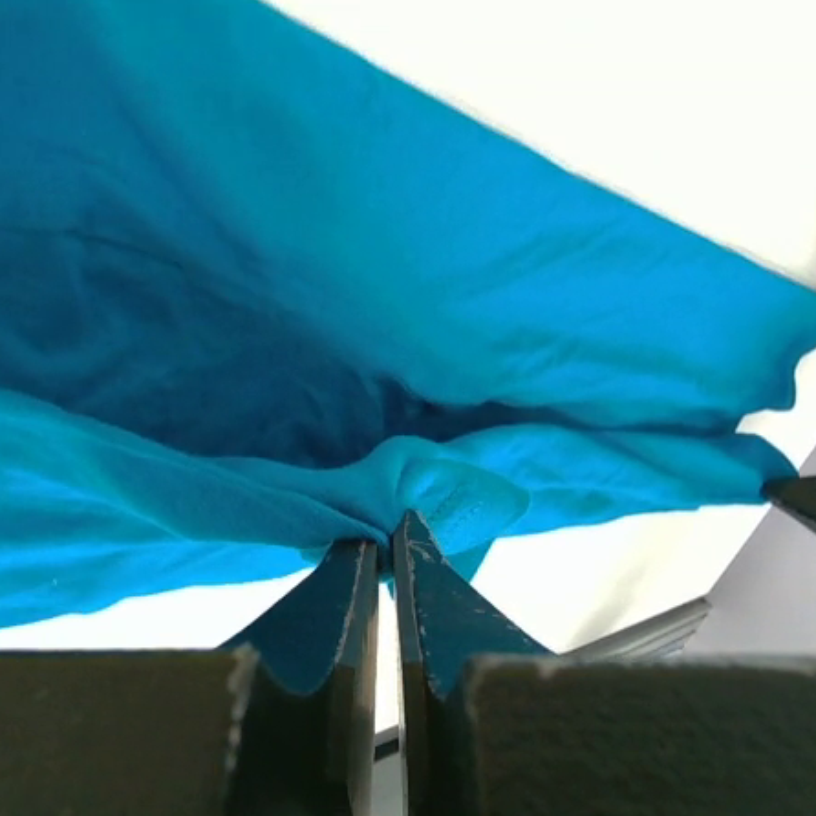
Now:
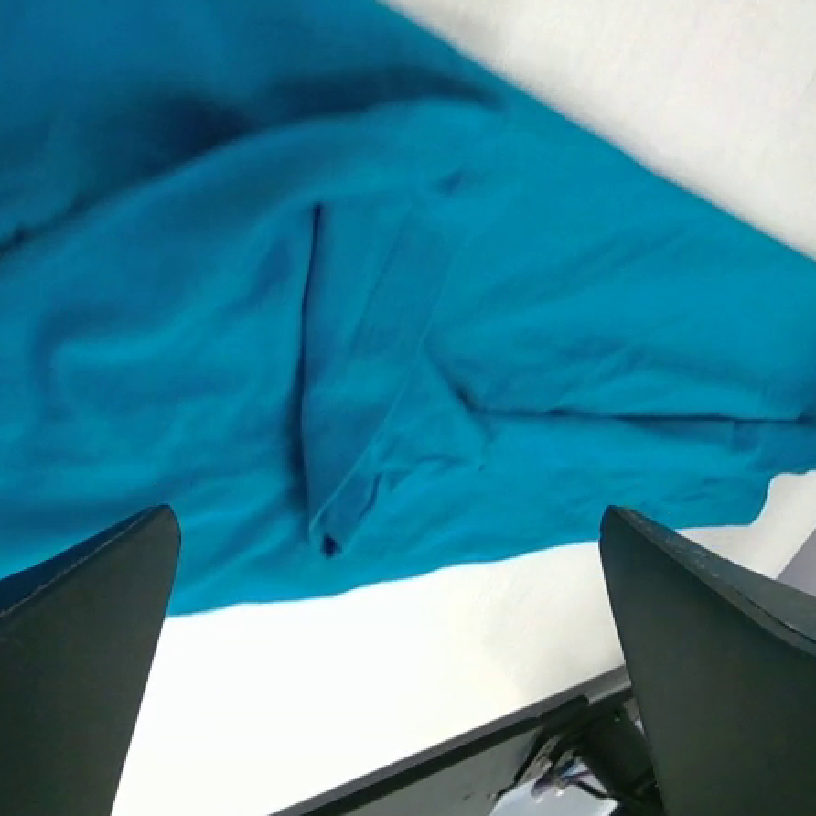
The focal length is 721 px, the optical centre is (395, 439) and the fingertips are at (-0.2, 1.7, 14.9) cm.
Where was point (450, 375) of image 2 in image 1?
[385, 368]
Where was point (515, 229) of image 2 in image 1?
[438, 229]
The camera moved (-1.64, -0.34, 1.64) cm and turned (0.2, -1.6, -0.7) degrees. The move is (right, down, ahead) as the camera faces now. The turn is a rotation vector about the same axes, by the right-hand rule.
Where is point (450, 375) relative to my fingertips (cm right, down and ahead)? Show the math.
Match in image 1: (385, 368)
Lens distortion: small
Corrected for the turn = (385, 368) rotated by (-0.2, 1.6, 0.7) degrees = (406, 371)
Disparity in x = 406 - 450 = -44 px
Pixels from centre = 406 - 395 = 11 px
Depth = (focal length * move right - pixels from centre * move ahead) / disparity = (721 * (-1.64) - 11 * 1.64) / (-44) = (-1182.44 - 18.04) / (-44) = -1200.48 / (-44) = 27.3 cm
Right of the camera = (x - centre x) * depth / focal length = (450 - 395) * 27.3 / 721 = 2.1 cm
Down from the camera = (y - centre y) * depth / focal length = (375 - 439) * 27.3 / 721 = -2.4 cm
From the fingertips = (right, down, depth) - fingertips = (2.1, -2.4, 27.3) - (-0.2, 1.7, 14.9) = (2.3, -4.1, 12.4) cm
Would the fingertips close on that exact spot? no
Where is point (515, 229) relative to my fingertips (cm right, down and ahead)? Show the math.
Match in image 1: (438, 229)
Lens distortion: small
Corrected for the turn = (438, 229) rotated by (-0.2, 1.6, 0.7) degrees = (461, 232)
Disparity in x = 461 - 515 = -54 px
Pixels from centre = 461 - 395 = 66 px
Depth = (focal length * move right - pixels from centre * move ahead) / disparity = (721 * (-1.64) - 66 * 1.64) / (-54) = (-1182.44 - 108.24) / (-54) = -1290.68 / (-54) = 23.9 cm
Right of the camera = (x - centre x) * depth / focal length = (515 - 395) * 23.9 / 721 = 4.0 cm
Down from the camera = (y - centre y) * depth / focal length = (229 - 439) * 23.9 / 721 = -7.0 cm
From the fingertips = (right, down, depth) - fingertips = (4.0, -7.0, 23.9) - (-0.2, 1.7, 14.9) = (4.2, -8.7, 9.0) cm
Would the fingertips close on that exact spot? no
